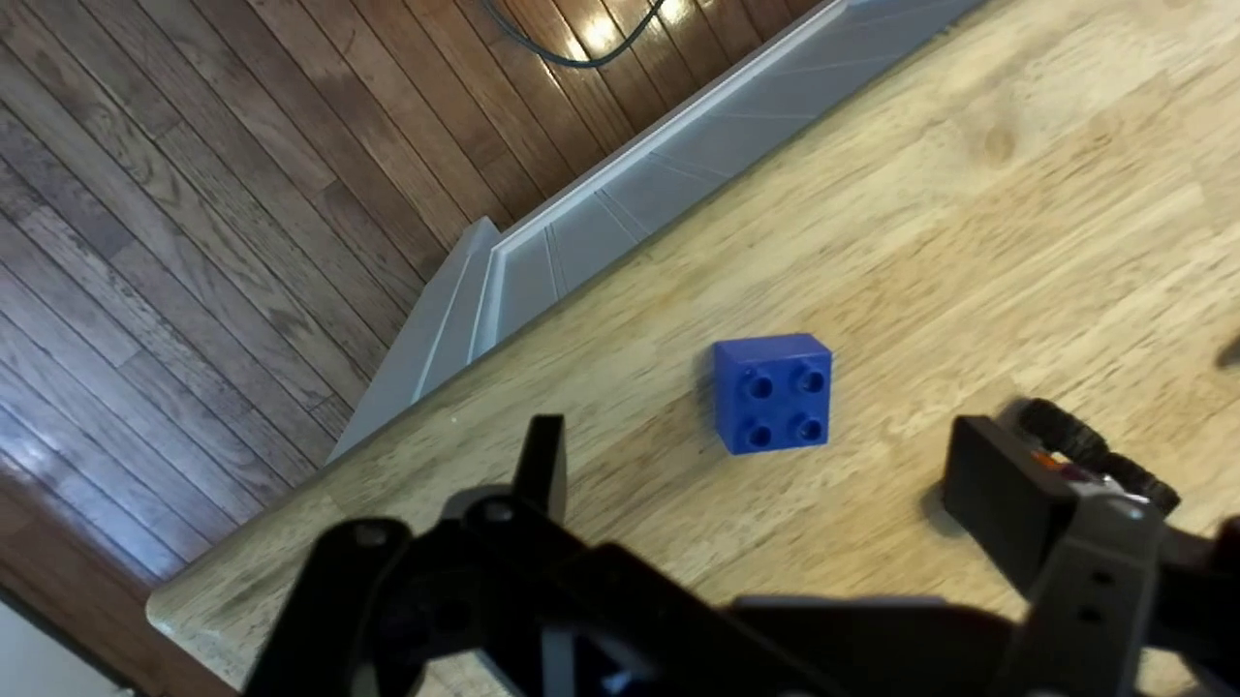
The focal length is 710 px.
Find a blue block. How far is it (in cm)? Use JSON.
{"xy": [772, 369], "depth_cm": 20.9}
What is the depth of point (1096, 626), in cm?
8.3
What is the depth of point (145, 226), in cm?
104.4
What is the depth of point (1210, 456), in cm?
27.4
